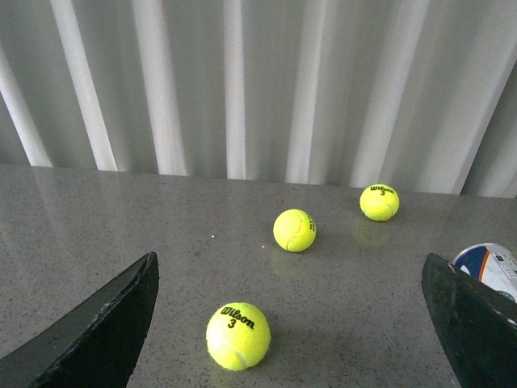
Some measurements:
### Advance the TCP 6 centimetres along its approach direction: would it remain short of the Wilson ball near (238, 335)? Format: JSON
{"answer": true}

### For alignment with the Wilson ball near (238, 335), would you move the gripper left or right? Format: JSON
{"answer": "left"}

